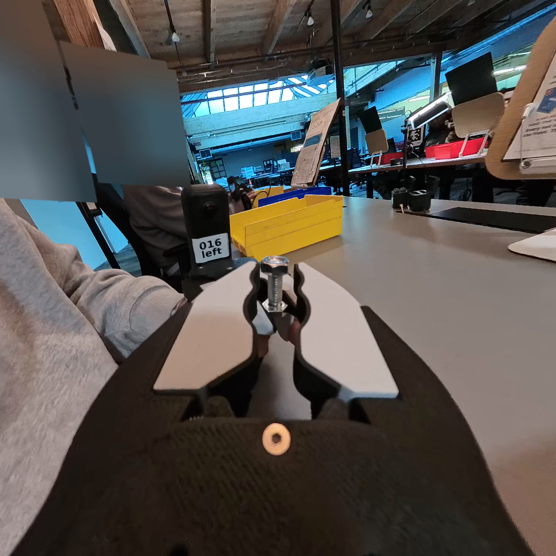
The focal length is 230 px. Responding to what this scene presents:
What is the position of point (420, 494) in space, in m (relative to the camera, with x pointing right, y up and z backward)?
(0.026, -0.040, -0.043)

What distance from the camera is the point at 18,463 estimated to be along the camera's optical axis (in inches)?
7.02

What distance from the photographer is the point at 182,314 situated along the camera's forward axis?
90 mm

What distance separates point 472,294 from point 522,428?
0.624 feet

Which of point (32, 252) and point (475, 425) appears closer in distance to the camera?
point (475, 425)

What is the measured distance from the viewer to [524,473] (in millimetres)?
150

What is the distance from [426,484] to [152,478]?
0.171ft

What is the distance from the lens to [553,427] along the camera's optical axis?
0.17 metres

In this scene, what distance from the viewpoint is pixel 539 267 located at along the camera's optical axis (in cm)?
34.3

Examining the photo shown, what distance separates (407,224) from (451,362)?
19.80 inches

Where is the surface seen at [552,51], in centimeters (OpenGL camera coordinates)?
(38.5, 31.8, -32.7)

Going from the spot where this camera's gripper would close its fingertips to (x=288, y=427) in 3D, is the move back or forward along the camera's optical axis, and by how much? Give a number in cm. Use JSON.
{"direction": "back", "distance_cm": 9.2}

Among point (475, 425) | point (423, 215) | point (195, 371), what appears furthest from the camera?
point (423, 215)

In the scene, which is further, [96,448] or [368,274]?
[368,274]

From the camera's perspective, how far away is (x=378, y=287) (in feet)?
1.26

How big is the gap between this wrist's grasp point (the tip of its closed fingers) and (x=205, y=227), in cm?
13.3

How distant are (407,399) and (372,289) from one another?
13.42 inches

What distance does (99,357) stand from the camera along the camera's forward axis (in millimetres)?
277

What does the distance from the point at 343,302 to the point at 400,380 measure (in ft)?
0.12

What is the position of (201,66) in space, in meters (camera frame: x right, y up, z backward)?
(-1.532, 4.247, -4.683)

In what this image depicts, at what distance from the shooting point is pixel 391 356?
75 millimetres

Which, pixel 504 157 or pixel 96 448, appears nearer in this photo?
pixel 96 448

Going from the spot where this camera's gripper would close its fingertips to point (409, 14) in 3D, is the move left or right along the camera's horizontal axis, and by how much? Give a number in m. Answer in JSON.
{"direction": "right", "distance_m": 2.763}

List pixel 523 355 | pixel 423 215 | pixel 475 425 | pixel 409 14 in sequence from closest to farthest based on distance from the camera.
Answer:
pixel 475 425 < pixel 523 355 < pixel 423 215 < pixel 409 14

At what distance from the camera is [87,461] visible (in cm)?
5.0

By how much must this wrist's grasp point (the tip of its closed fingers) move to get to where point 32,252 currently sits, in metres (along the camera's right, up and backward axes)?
(-0.272, 0.022, -0.113)

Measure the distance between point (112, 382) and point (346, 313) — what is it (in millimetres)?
79
